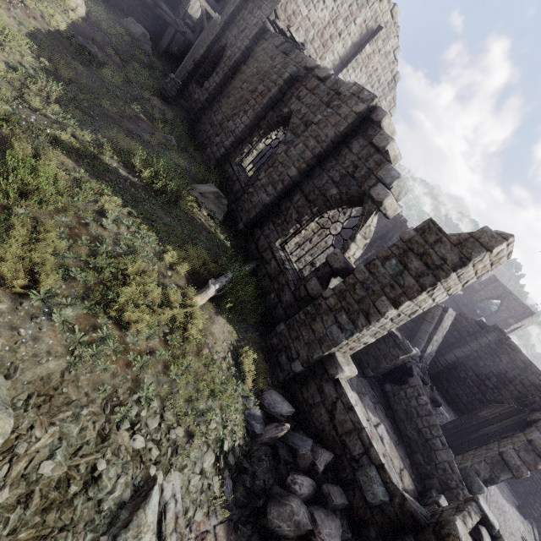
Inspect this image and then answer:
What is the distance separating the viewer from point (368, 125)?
8078 mm

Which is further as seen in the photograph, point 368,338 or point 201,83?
point 201,83

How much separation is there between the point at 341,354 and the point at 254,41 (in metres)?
15.9

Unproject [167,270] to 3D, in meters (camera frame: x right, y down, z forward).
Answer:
(-2.22, 0.01, 5.86)

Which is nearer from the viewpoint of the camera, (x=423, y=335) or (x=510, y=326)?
(x=423, y=335)

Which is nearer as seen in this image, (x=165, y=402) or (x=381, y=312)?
(x=165, y=402)

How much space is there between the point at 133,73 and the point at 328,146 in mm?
11806

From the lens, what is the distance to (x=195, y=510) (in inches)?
155

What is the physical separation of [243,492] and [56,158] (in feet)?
23.5

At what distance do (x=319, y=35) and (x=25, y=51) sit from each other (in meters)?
13.7

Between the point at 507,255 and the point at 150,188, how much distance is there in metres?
8.82

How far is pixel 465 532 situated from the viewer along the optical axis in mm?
4414

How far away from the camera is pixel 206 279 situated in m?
6.99

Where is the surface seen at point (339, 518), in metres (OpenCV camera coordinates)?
(1.29, 4.63, 5.05)

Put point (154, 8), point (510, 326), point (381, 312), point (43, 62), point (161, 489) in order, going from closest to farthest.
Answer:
point (161, 489), point (381, 312), point (43, 62), point (154, 8), point (510, 326)

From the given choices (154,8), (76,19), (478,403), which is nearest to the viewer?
(76,19)

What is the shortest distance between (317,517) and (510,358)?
70.0 feet

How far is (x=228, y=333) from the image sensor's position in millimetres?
6594

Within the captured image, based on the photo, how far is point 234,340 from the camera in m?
6.66

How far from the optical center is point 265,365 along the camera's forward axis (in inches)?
266

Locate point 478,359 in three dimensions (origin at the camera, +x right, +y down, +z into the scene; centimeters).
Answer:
(1520, 653, 1981)

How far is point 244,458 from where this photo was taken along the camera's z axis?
5.06m

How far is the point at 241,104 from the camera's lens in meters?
13.2
